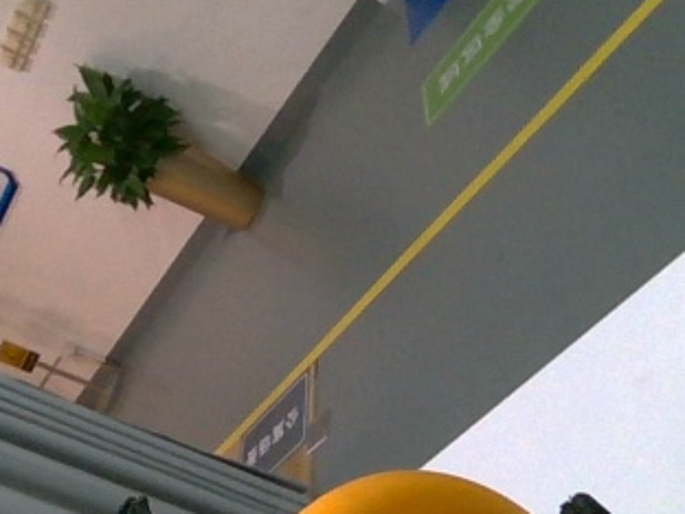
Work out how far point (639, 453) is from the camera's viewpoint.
About 0.481 meters

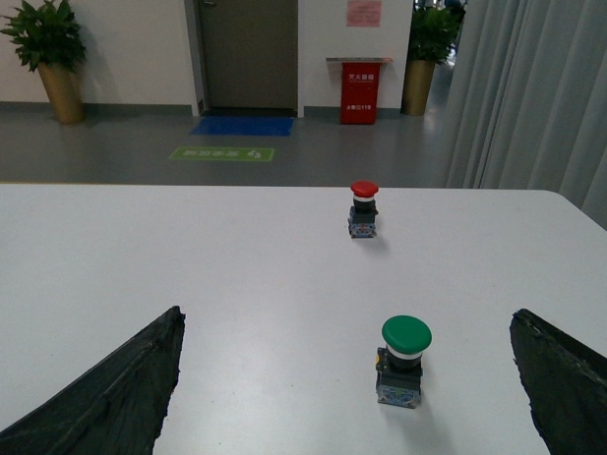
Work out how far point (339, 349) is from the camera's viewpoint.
About 0.383 meters

